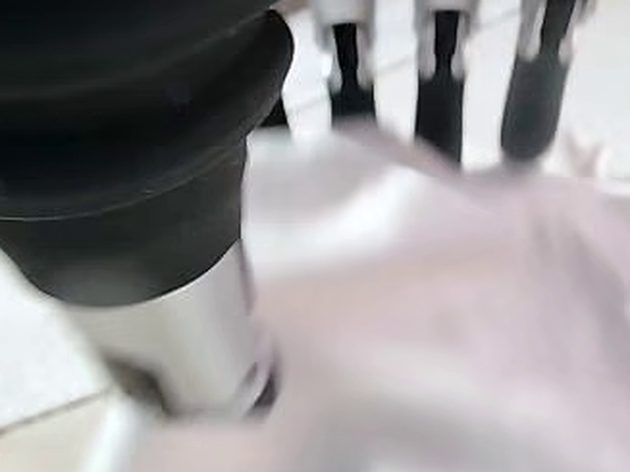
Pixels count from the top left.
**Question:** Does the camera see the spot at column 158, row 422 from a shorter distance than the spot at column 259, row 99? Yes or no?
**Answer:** no

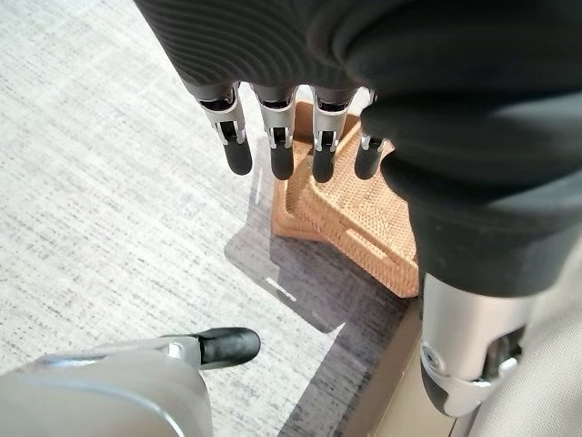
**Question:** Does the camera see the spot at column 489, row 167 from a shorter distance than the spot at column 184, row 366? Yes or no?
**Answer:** yes

